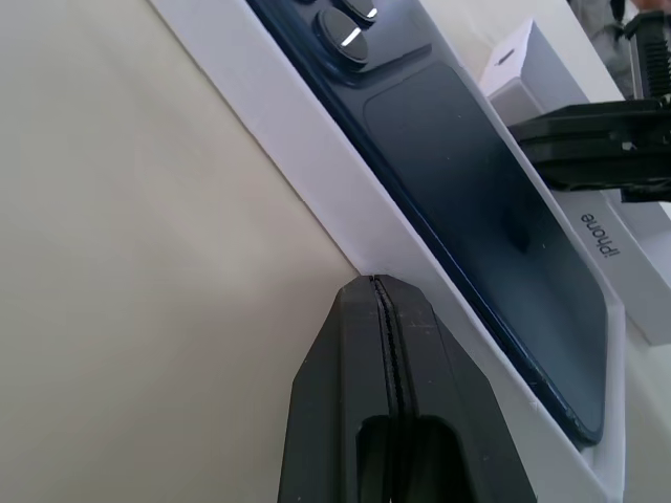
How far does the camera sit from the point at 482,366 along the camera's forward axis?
87 millimetres

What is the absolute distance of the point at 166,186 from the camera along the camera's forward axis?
0.086m

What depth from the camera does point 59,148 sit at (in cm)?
7.7

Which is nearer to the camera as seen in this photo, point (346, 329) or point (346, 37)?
point (346, 329)

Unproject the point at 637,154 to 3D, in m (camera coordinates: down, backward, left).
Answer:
(-0.036, -0.146, -0.109)

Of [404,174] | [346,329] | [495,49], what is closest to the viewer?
[346,329]

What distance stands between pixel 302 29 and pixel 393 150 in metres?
0.033

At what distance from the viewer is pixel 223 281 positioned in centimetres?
8.6

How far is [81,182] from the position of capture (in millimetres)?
77

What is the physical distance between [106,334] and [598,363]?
12.4cm

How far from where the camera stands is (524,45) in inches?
8.80

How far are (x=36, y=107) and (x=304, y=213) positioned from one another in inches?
2.33

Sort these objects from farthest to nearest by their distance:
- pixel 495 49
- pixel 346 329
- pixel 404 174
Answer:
pixel 495 49, pixel 404 174, pixel 346 329

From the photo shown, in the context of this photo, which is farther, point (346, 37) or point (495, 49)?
point (495, 49)

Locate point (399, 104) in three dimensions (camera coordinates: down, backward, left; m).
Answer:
(-0.038, -0.104, -0.016)

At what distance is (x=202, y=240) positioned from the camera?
3.40 inches

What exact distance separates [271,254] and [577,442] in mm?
83

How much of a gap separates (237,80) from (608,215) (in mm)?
193

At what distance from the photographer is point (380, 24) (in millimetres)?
111

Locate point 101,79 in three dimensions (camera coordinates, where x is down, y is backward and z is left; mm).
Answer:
(-37, -87, 50)

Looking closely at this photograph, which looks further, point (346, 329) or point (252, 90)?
point (252, 90)

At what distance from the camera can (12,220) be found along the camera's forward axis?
0.222 ft
